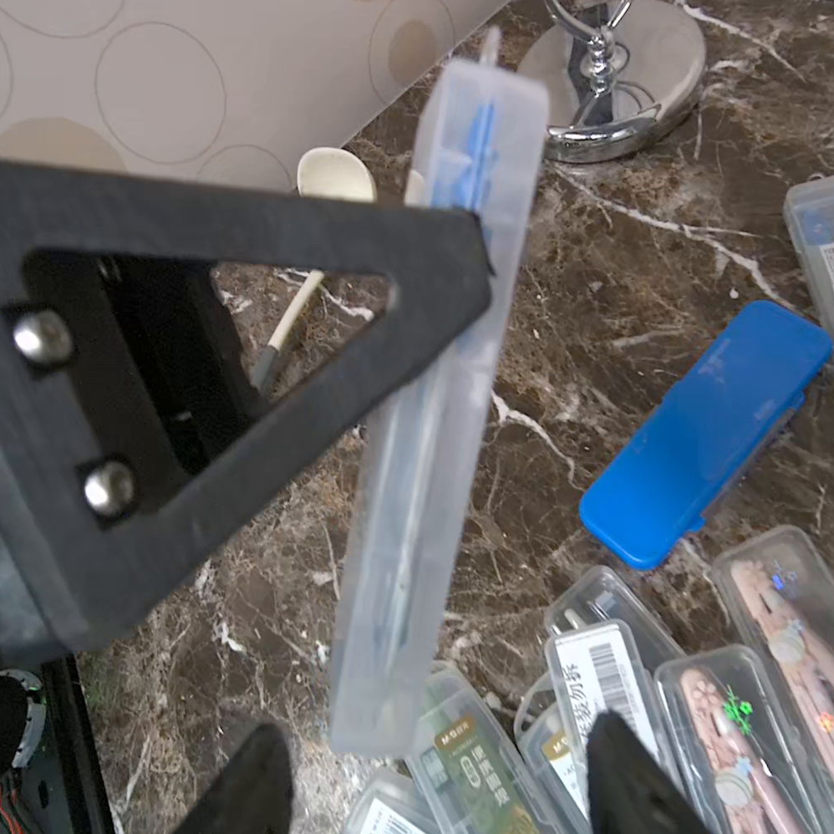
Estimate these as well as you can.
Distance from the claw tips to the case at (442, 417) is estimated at 0.05 m.
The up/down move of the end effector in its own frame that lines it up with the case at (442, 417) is 0.04 m up.
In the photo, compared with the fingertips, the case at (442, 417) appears higher.
